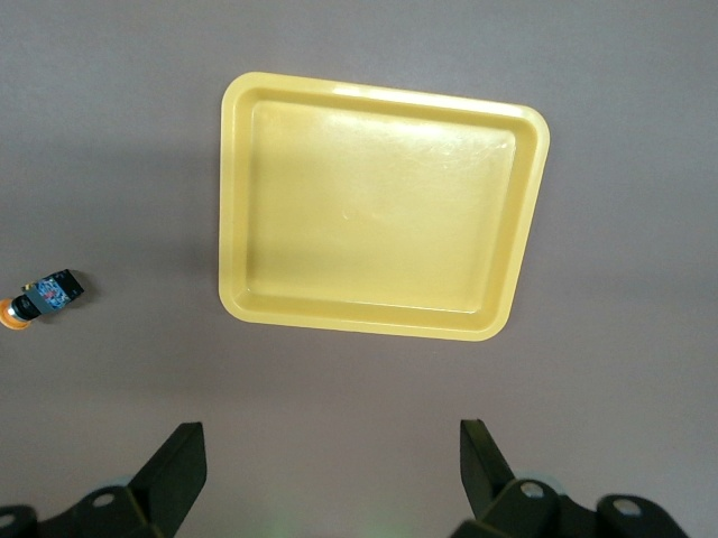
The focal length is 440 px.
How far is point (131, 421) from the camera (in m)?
0.564
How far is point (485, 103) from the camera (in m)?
0.437
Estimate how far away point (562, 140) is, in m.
0.468
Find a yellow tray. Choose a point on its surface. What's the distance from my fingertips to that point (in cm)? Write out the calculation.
Where the fingertips would meet: pixel (333, 428), depth ≈ 16.4 cm
Yellow tray: pixel (377, 204), depth ≈ 48.6 cm
Forward = object depth - fingertip depth = 48.6 - 16.4 = 32.2 cm
Right of the fingertips ≈ 2.8 cm
Down from the fingertips ≈ -13.4 cm
Straight-line distance = √(forward² + right² + down²) = √(32.2² + 2.8² + (-13.4)²) = 35.0 cm
